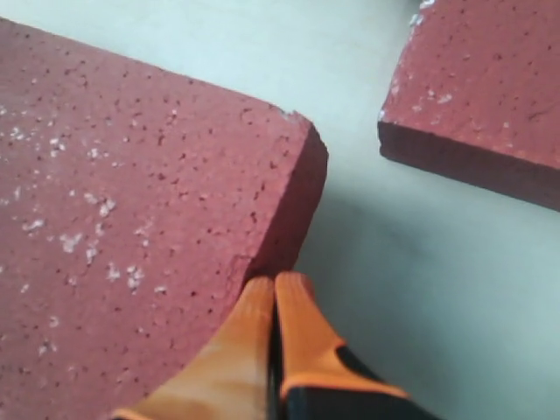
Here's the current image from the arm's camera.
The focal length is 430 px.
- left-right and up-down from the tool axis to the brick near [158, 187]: 3 centimeters to the left / 3 centimeters up.
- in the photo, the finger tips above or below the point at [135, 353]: Above.
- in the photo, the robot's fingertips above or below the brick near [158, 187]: Below.
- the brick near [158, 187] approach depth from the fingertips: 2 centimeters.
